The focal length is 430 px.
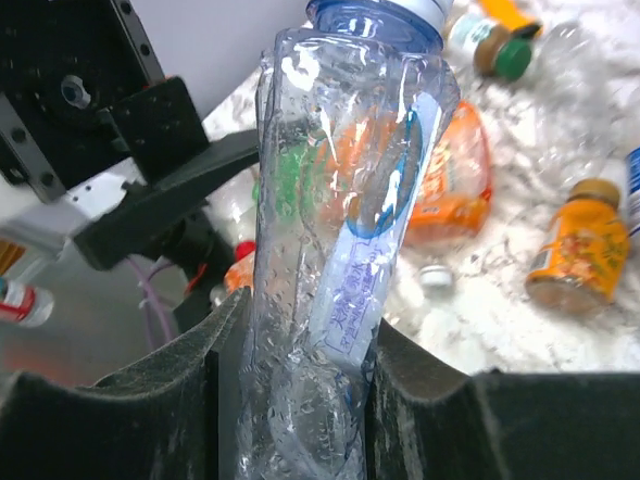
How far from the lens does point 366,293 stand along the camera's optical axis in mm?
93

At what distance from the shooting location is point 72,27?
0.186 meters

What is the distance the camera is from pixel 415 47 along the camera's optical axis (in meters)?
0.092

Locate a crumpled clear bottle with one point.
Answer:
[346,210]

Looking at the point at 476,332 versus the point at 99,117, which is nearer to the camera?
the point at 99,117

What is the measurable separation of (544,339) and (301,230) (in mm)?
358

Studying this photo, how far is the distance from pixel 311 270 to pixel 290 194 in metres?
0.017

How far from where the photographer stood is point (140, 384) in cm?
7.2

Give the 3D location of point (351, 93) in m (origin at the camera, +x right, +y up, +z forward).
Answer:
(0.006, 0.030, 0.087)

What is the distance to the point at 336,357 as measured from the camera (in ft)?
0.306

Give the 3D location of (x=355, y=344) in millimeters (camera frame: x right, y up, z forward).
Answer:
(8, -23, 93)

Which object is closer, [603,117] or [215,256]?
[603,117]

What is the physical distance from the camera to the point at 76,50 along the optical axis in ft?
0.620

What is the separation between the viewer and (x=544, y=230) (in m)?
0.412

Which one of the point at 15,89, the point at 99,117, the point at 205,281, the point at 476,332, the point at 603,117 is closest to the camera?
the point at 15,89

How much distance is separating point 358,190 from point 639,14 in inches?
21.88

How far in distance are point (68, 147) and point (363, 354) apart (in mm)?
171

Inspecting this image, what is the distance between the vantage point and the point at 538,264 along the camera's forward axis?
1.147 feet
